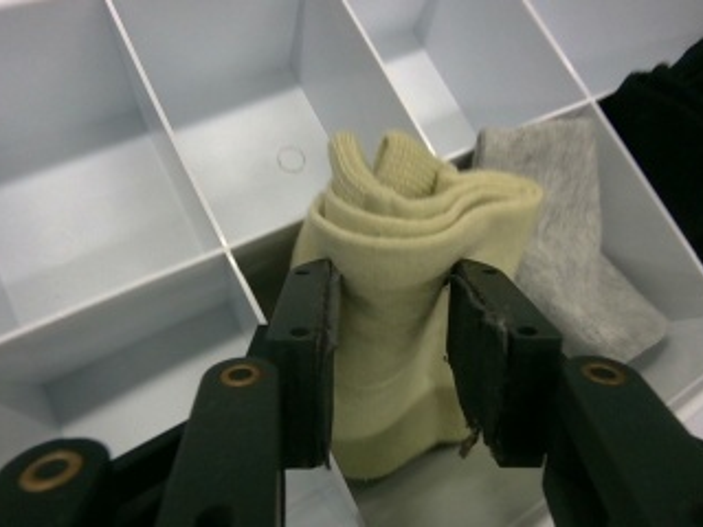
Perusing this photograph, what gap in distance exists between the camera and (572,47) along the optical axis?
0.685ft

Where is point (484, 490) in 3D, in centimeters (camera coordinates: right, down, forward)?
(2.9, 5.0, 10.4)

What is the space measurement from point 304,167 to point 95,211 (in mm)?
74

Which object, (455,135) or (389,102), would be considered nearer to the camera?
(389,102)

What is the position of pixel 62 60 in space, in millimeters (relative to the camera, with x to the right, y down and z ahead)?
(-85, -60, 139)

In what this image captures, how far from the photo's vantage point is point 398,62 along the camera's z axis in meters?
0.205

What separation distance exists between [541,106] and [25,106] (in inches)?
6.68

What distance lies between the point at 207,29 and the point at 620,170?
0.140 metres

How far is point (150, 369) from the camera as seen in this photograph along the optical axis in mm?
151

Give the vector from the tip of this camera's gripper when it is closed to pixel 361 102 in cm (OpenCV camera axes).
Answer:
(-0.7, -5.9, 3.9)

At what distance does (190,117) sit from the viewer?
0.177 m

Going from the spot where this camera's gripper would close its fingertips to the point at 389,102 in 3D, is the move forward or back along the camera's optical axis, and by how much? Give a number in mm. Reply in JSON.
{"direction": "forward", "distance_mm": 24}

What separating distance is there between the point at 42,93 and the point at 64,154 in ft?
0.075

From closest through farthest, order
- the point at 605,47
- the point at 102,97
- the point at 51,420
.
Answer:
the point at 51,420
the point at 102,97
the point at 605,47

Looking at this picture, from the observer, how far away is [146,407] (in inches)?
5.82

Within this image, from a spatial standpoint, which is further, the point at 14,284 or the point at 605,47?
the point at 605,47

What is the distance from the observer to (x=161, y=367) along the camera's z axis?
152mm

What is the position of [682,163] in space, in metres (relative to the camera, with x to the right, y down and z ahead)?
(0.098, -0.030, 0.139)

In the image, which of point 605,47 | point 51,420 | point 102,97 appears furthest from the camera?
point 605,47

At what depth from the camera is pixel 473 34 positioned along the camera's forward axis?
7.12 inches

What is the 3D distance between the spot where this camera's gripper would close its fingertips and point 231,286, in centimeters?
4.6

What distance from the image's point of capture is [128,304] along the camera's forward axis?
11.4 cm

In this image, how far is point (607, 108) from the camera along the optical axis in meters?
0.152

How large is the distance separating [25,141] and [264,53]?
89mm

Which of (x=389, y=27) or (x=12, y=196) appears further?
(x=389, y=27)

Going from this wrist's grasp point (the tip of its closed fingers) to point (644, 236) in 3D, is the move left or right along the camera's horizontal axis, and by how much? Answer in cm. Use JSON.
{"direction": "right", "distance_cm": 8.4}

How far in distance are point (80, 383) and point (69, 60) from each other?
0.318ft
